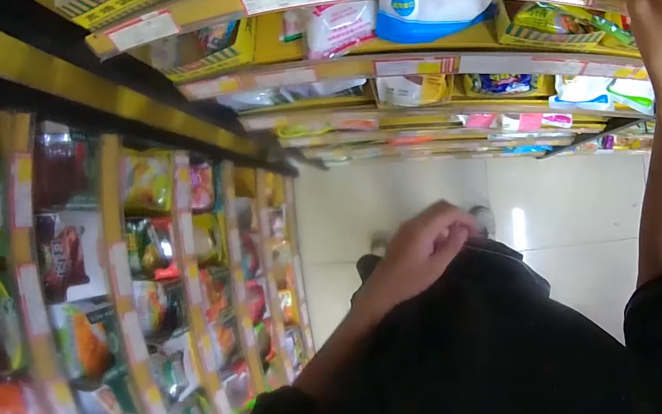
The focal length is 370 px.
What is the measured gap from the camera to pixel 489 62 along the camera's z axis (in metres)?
0.420

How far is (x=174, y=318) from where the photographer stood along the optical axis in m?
0.714

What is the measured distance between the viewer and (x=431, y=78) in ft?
1.820

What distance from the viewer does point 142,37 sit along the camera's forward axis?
319 mm

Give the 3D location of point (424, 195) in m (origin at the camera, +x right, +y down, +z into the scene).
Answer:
(0.366, -0.047, 1.432)

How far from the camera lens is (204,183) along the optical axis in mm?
926

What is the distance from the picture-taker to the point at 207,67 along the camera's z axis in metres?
0.454

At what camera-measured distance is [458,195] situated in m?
1.414

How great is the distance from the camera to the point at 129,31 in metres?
0.312

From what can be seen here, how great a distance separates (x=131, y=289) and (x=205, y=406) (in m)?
0.337

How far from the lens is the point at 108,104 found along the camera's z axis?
704 millimetres

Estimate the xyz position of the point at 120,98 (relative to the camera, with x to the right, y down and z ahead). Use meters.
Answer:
(-0.522, -0.241, 0.761)

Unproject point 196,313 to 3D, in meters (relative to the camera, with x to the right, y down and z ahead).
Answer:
(-0.308, 0.230, 0.767)

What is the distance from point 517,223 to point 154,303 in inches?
150.09

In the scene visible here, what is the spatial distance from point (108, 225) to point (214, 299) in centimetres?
39.9
